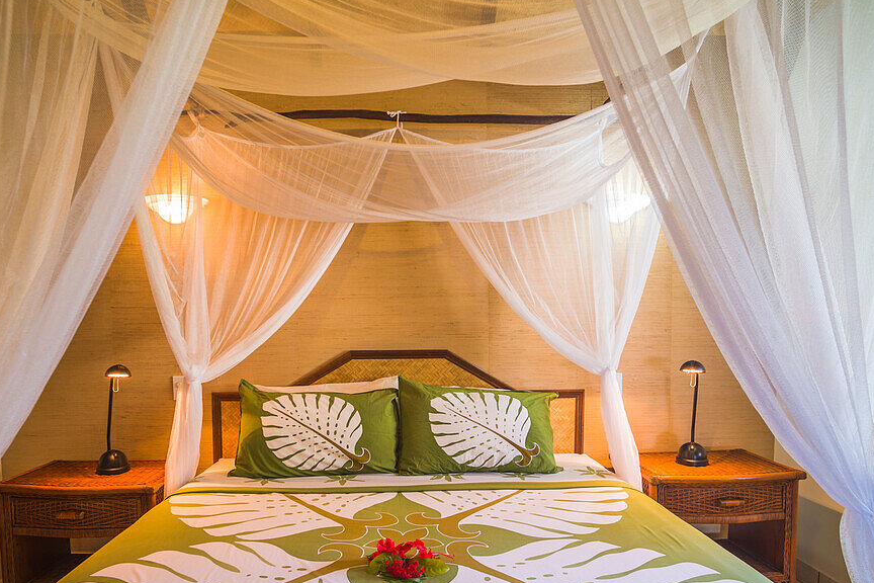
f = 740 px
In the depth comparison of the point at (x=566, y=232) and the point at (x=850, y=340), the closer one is the point at (x=850, y=340).
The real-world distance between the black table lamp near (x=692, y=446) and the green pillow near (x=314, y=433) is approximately 1.59 m.
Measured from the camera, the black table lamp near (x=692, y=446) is 3.11 m away.
